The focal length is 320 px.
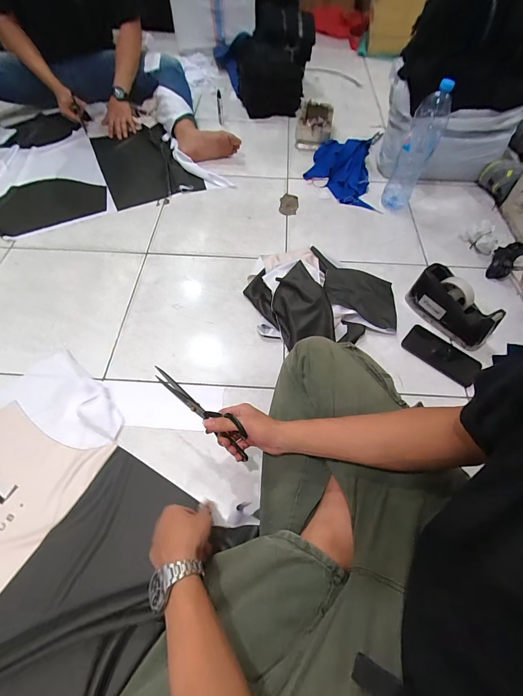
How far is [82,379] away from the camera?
677 mm

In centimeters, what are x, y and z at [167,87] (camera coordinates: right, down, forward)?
(-35.2, -97.3, 117.5)

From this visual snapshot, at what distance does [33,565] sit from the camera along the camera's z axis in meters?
0.522

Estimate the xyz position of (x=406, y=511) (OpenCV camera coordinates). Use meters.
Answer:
(0.204, 0.231, 0.445)

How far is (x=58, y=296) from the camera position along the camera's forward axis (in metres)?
0.817

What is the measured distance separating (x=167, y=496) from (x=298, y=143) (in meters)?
1.196

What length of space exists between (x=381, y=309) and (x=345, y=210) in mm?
412

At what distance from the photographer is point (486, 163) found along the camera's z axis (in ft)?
3.253

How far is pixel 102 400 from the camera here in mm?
652

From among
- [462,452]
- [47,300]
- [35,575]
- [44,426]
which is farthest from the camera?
[47,300]

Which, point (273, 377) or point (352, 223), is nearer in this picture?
point (273, 377)

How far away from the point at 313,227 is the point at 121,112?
999 mm

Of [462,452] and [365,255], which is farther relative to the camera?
[365,255]

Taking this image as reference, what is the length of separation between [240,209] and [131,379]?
2.041ft

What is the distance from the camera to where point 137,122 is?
1.321 metres

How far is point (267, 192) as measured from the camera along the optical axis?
3.470 feet

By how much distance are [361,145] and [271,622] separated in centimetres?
126.9

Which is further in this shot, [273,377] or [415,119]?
[415,119]

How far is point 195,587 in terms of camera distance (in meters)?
0.371

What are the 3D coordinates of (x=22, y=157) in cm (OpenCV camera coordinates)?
(-87.5, -69.9, 115.3)

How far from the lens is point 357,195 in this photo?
1.009 metres

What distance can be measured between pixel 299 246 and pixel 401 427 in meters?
0.640

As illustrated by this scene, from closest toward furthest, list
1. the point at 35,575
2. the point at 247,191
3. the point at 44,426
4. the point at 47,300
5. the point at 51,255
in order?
the point at 35,575, the point at 44,426, the point at 47,300, the point at 51,255, the point at 247,191
